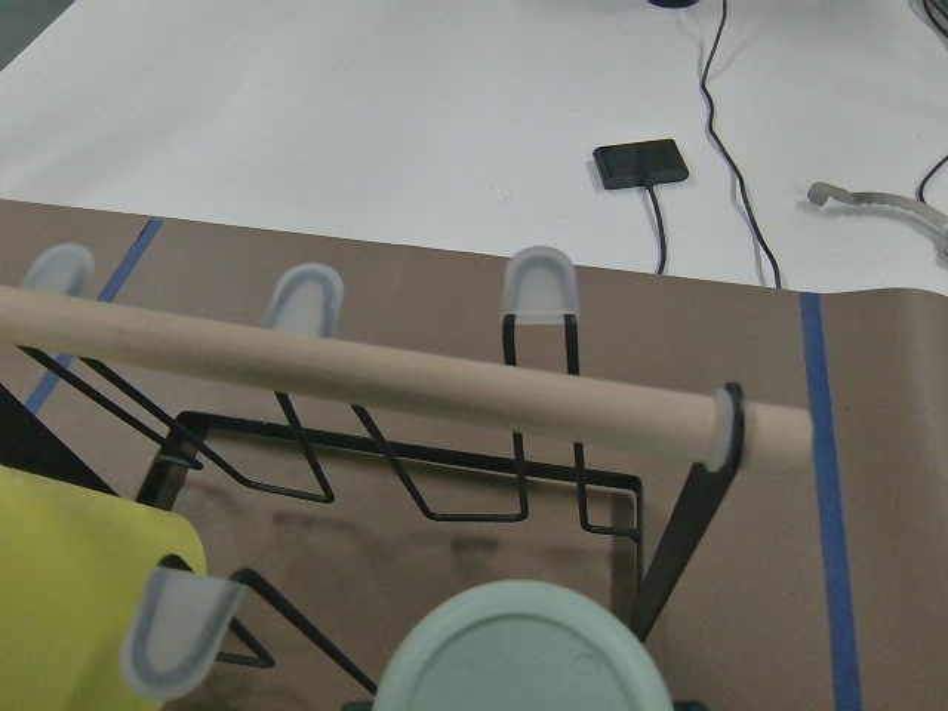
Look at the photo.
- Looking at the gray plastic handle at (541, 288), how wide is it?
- 0.020 m
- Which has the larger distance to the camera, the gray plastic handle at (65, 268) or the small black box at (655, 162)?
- The small black box
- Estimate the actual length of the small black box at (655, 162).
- 0.074 m
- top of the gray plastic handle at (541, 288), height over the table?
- 0.156 m
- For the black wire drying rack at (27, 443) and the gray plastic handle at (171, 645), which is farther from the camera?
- The black wire drying rack
